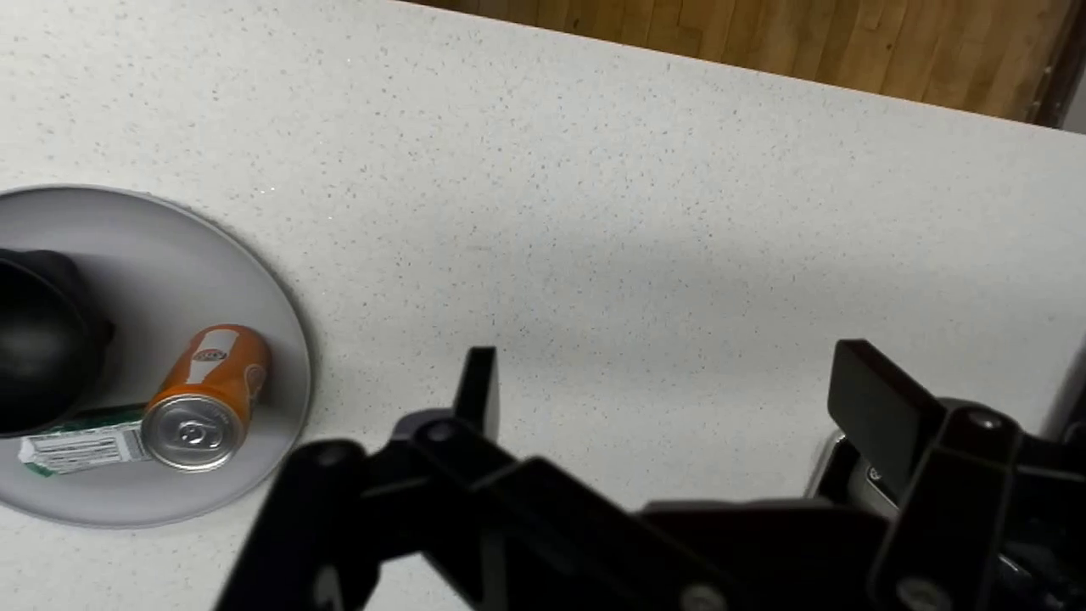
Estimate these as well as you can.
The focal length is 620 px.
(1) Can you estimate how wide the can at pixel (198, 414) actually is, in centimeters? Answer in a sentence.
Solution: The estimated width of the can at pixel (198, 414) is 5.9 cm.
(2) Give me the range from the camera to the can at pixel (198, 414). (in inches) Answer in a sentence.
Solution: Relative to the camera, the can at pixel (198, 414) sits at a depth of 14.3 in.
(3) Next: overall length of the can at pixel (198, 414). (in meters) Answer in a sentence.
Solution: Physically, the can at pixel (198, 414) is about 0.107 m in length.
